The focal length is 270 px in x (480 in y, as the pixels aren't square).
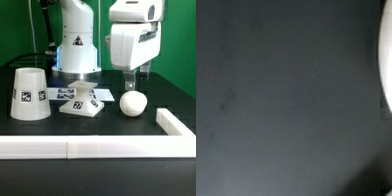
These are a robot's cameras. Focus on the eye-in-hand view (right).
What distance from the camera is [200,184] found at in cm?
17.2

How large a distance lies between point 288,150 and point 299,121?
0.042 ft

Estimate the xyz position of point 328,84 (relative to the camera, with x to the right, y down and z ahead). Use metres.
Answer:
(0.021, -0.005, 0.167)

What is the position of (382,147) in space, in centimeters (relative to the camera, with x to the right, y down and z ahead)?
(5.7, 1.8, 17.6)

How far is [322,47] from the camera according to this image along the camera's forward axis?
163 millimetres

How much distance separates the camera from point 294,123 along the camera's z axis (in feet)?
0.555

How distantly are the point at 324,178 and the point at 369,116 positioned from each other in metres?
0.036

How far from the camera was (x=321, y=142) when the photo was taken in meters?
0.172

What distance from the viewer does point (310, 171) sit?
0.175 meters

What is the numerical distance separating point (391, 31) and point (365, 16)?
36mm

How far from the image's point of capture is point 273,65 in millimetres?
162

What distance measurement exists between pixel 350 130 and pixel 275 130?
4.8 cm

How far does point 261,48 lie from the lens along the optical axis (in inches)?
6.31

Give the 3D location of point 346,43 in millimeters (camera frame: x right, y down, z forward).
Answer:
(32, -18, 163)

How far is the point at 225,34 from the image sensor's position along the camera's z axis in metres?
0.158

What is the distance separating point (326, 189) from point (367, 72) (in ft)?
0.165

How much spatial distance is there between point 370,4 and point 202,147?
0.113 metres

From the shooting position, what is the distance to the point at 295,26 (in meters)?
0.160
